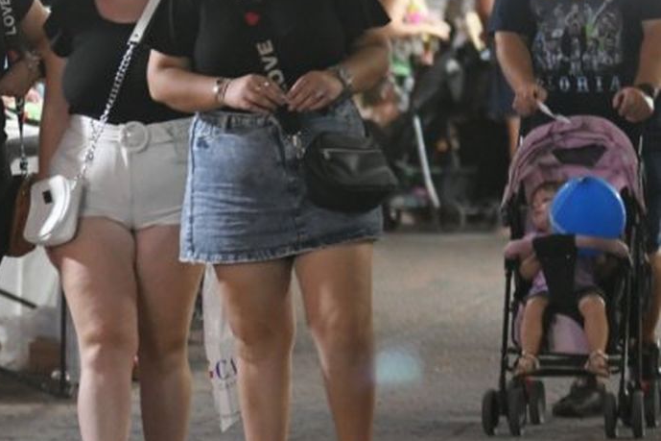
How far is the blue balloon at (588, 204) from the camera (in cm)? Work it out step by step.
Edges: (549, 207), (625, 208)
Real span: about 27.7 cm
Span in the image = sqrt((625 - 549)^2 + (208 - 207)^2) = 76 px
Focal length: about 4200 px
Distance = focal length * real span / span in the image = 4200 * 27.7 / 76 = 1530.8 cm
